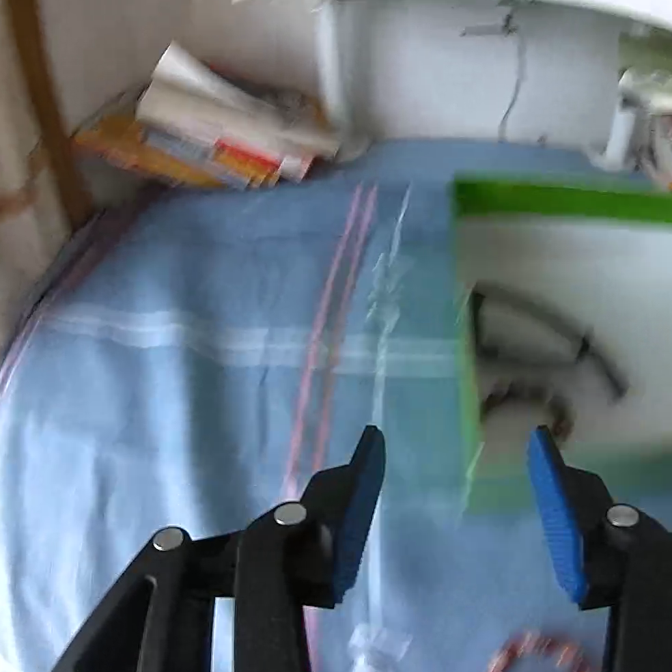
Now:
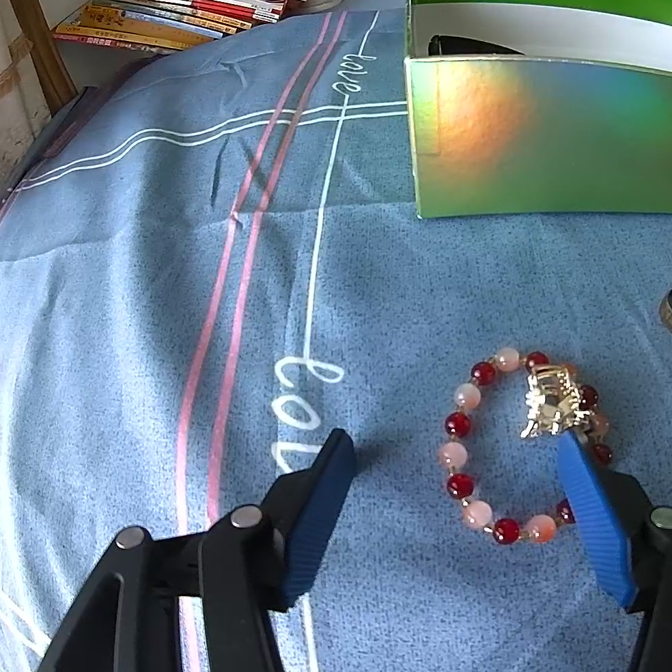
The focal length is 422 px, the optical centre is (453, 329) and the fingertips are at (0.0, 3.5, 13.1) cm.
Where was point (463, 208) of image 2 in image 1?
[499, 507]
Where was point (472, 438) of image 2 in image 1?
out of view
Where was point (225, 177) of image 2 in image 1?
[271, 428]
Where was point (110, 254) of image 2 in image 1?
[163, 485]
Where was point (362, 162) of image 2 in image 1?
[404, 437]
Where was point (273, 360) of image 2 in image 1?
[346, 637]
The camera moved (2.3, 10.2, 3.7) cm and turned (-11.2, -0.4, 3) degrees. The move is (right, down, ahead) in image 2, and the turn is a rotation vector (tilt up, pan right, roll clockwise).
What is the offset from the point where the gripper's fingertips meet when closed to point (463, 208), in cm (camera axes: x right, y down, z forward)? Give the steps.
In image 1: (499, 507)
Lens distortion: too large to triangulate
Estimated depth ~ 16.9 cm
Right of the camera ~ 0.4 cm
Down from the camera ~ -5.0 cm
From the fingertips = (right, down, depth) - fingertips = (0.4, -5.0, 16.9) - (0.0, 3.5, 13.1) = (0.4, -8.5, 3.8) cm
Is that point where the fingertips would close? no
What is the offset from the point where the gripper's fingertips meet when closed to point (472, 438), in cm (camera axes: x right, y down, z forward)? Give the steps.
In image 1: out of view, so can't triangulate
Estimated depth ~ 12.9 cm
Right of the camera = (x - centre x) * depth / focal length = (472 - 453) * 12.9 / 422 = 0.6 cm
Down from the camera = (y - centre y) * depth / focal length = (438 - 329) * 12.9 / 422 = 3.3 cm
From the fingertips = (right, down, depth) - fingertips = (0.6, 3.3, 12.9) - (0.0, 3.5, 13.1) = (0.6, -0.2, -0.2) cm
Is that point where the fingertips would close? yes
